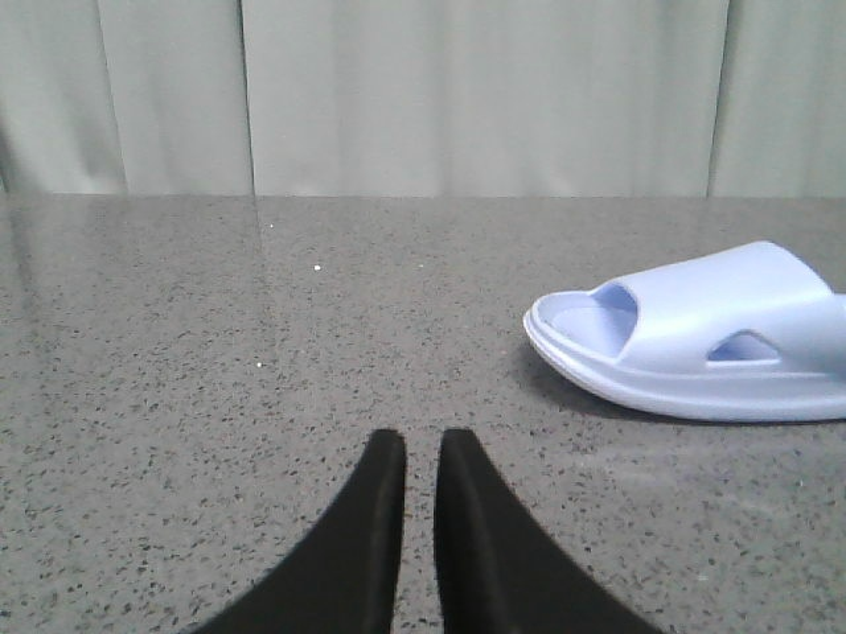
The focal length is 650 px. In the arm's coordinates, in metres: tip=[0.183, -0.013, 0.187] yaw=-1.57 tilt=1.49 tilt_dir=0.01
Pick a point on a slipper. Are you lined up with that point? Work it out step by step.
Slipper: at (701, 350)
Spot straight below the gripper: below the image
Gap right in the image ~ 0.119 m
Gap up in the image ~ 0.148 m
Image right, in the arm's axes = (cos(yaw), sin(yaw)) = (cos(-1.57), sin(-1.57)) = (0.001, -1.000)
Image up, in the arm's axes = (-sin(yaw), cos(yaw)) = (1.000, 0.001)
Move = gap right * image right + gap up * image up = 0.119 * (0.001, -1.000) + 0.148 * (1.000, 0.001) = (0.148, -0.119) m
New position = tip + move = (0.183, -0.013) + (0.148, -0.119) = (0.331, -0.132) m
Length of the move = sqrt(0.148**2 + (-0.119)**2) = 0.190 m
Lined up (within 0.02 m)? 0.190 >= 0.02, so no
